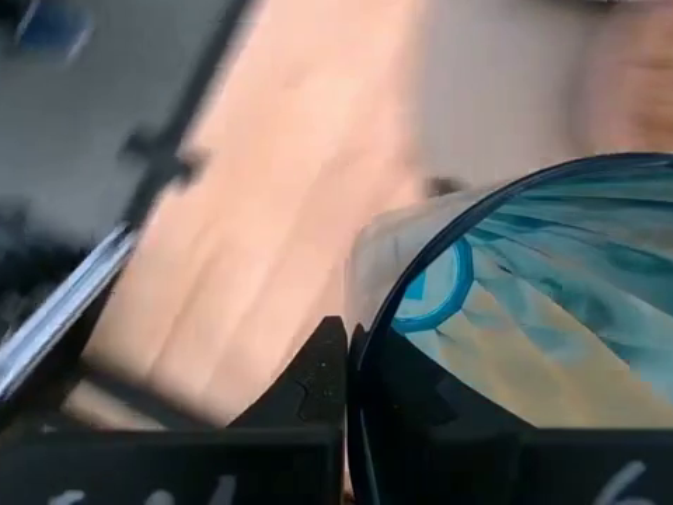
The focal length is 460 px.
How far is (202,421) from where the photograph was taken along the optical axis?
381mm

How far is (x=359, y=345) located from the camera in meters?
0.095

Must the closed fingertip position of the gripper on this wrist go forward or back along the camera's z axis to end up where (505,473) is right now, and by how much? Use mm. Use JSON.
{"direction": "back", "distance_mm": 67}

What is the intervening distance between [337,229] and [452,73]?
0.141 m

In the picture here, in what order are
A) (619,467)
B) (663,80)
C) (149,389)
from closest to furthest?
1. (619,467)
2. (663,80)
3. (149,389)

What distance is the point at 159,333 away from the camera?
0.375 metres

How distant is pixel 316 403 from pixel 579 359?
0.110 m

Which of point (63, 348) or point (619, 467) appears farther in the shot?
point (63, 348)

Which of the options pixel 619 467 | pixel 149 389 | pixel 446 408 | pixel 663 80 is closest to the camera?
pixel 619 467

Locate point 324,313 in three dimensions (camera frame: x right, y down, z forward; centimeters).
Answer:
(-1.0, 5.0, 37.0)

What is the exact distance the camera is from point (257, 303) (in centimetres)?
36.9

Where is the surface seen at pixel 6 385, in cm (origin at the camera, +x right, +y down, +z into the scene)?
(-21.2, 8.5, 27.6)

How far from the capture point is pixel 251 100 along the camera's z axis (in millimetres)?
338

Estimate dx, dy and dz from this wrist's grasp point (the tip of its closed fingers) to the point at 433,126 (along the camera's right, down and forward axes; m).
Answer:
(0.067, -0.112, 0.232)

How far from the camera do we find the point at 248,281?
365mm

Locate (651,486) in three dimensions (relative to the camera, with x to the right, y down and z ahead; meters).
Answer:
(0.025, 0.019, 0.037)

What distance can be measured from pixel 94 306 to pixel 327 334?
0.345m

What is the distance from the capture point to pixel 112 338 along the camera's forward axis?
14.81 inches

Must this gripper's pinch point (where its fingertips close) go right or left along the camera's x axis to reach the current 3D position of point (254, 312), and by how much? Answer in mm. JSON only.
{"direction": "left", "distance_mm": 72}

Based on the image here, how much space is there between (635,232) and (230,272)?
0.945 feet

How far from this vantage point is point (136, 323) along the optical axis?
0.373 meters

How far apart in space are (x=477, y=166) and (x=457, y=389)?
301 mm

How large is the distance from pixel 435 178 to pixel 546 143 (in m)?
0.083

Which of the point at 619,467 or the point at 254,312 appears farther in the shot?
the point at 254,312

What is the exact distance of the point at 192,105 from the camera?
0.340 metres

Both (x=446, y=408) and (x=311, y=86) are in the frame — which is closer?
(x=446, y=408)

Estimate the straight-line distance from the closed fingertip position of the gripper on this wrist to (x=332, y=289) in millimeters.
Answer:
257
